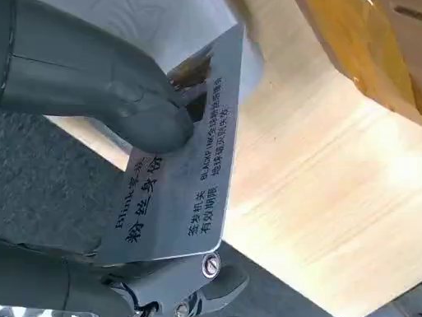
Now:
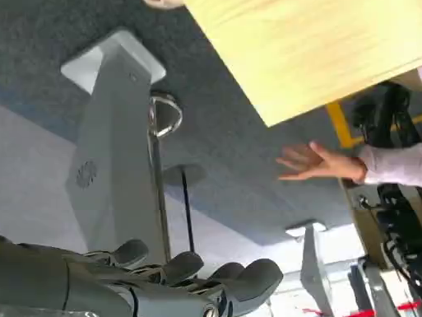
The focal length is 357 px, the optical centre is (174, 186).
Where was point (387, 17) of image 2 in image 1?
out of view
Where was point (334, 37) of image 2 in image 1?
[406, 246]
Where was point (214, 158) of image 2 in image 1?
[248, 305]
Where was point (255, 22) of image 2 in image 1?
[330, 259]
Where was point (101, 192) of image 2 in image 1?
out of view
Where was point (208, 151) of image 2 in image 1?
[241, 300]
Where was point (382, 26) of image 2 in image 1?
out of view
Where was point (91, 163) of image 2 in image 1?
out of view
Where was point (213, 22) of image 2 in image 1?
[291, 271]
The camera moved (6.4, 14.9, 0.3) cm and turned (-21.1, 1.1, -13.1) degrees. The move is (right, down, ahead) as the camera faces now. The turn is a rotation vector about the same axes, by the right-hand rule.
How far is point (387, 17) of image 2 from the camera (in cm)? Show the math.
In image 1: out of view, so can't triangulate
Estimated depth ~ 39.5 cm
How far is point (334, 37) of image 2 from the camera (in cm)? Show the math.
In image 1: (406, 246)
Lens distortion: small
With the camera's turn undone = (406, 246) rotated by (21.1, -1.1, 13.1) degrees = (388, 164)
Shift in y = 164 - 37 = 127 px
Pixels from centre = 164 - 186 = -22 px
Depth = (focal length * move down - pixels from centre * move ahead) / shift = (357 * 14.9 - (-22) * 0.3) / 127 = (5319.3 - (-6.6)) / 127 = 5325.9 / 127 = 41.9 cm
